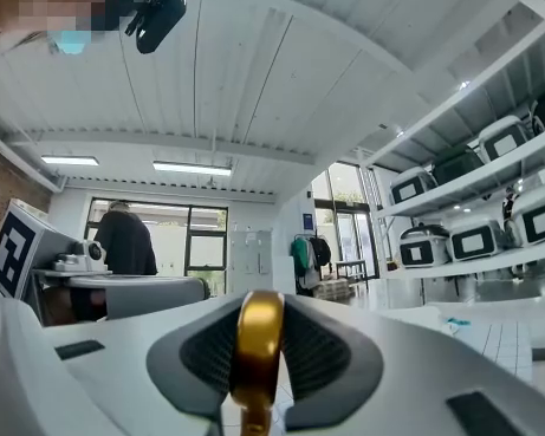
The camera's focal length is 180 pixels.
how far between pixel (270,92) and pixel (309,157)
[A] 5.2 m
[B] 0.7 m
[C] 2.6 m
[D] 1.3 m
D
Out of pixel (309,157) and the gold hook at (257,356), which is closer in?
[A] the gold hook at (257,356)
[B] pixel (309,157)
A
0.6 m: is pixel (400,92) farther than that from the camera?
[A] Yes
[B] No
A
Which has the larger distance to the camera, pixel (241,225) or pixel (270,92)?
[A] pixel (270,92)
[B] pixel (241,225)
B
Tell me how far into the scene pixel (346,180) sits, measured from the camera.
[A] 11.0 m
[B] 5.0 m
B
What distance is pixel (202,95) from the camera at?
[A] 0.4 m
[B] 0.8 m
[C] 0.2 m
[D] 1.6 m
D
